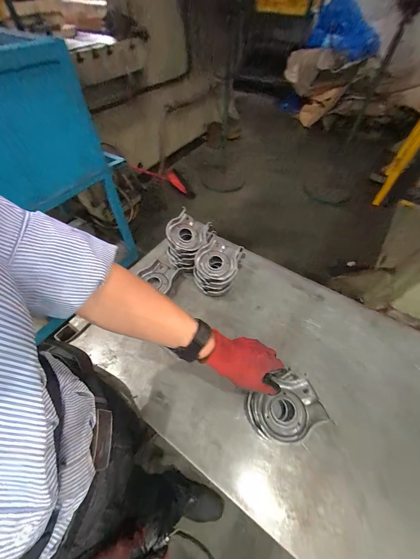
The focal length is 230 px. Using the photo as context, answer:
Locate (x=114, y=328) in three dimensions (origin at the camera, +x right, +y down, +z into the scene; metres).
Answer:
(-0.128, 0.065, 0.305)

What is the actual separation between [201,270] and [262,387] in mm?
296

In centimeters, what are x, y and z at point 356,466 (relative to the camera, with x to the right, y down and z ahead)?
(25.9, 32.9, 40.3)

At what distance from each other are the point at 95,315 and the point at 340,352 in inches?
19.55

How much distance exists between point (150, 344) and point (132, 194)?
66.17 inches

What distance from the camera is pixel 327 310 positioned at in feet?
1.90

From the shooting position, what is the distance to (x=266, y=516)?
0.36 m

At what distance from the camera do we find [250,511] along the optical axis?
36.1cm

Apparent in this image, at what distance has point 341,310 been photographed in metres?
0.58

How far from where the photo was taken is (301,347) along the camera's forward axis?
517mm

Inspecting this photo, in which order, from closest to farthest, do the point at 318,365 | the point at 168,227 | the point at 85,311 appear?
the point at 85,311, the point at 318,365, the point at 168,227

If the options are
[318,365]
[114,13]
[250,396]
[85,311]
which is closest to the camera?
[85,311]

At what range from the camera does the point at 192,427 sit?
43.0cm

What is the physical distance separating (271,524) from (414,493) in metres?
0.25

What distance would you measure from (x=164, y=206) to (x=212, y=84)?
0.99 meters

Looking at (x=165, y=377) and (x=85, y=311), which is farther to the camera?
(x=165, y=377)

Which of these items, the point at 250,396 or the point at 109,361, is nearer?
the point at 250,396

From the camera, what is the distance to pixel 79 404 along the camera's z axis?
301 millimetres

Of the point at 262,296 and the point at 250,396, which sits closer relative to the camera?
the point at 250,396

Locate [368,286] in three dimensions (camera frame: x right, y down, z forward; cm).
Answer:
(77.0, 3.3, 111.5)

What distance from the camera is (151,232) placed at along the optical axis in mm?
2240

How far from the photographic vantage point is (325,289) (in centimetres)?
62.4

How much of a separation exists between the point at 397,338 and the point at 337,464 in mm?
298
